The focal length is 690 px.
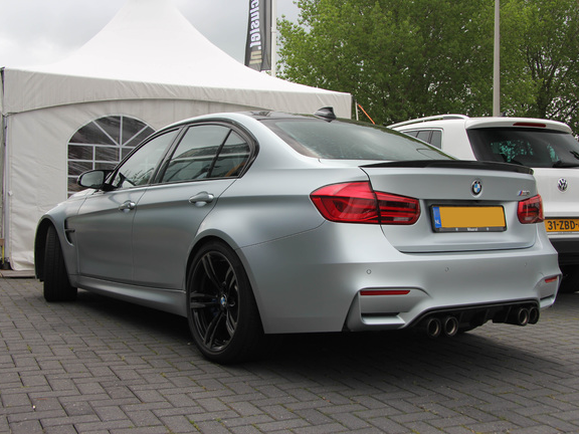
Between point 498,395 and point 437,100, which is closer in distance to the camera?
point 498,395

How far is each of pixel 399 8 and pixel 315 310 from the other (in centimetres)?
2822

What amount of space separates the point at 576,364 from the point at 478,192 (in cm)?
135

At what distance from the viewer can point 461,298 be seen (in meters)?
3.43

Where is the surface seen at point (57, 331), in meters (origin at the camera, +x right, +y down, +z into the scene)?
(-1.68, 0.83, 5.04)

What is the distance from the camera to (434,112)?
3005 cm

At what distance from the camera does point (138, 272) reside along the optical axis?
192 inches

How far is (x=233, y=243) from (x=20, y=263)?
682cm

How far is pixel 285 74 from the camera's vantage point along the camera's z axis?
107 feet

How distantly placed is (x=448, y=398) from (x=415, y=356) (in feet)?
2.93

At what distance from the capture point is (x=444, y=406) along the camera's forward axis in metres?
3.24

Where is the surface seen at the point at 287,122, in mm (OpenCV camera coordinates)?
(-9, -597, 4344)

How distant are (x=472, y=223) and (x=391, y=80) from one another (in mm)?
26121

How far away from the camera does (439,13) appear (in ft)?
95.8

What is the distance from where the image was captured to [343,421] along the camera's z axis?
300 centimetres

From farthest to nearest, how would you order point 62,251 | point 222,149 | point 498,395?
1. point 62,251
2. point 222,149
3. point 498,395

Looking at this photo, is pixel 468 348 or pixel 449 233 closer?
pixel 449 233

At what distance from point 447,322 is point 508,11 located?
29.8m

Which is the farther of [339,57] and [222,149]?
[339,57]

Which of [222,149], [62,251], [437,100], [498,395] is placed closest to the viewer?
[498,395]

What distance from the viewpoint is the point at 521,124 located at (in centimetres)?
642

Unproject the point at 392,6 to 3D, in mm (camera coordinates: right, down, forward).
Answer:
(4452, -9100, 29810)

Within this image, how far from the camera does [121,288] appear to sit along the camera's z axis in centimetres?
517
